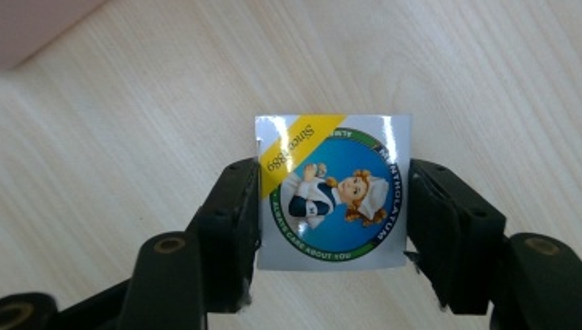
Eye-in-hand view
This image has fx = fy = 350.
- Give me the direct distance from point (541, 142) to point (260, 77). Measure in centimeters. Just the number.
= 15.7
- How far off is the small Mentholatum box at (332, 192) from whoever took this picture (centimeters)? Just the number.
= 9.5
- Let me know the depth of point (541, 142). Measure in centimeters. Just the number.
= 18.5
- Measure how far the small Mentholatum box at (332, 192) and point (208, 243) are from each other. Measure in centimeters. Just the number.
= 3.7
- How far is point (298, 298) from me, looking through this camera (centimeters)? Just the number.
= 19.4
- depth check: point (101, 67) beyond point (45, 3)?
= Yes.
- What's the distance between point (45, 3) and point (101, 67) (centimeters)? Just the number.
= 3.6
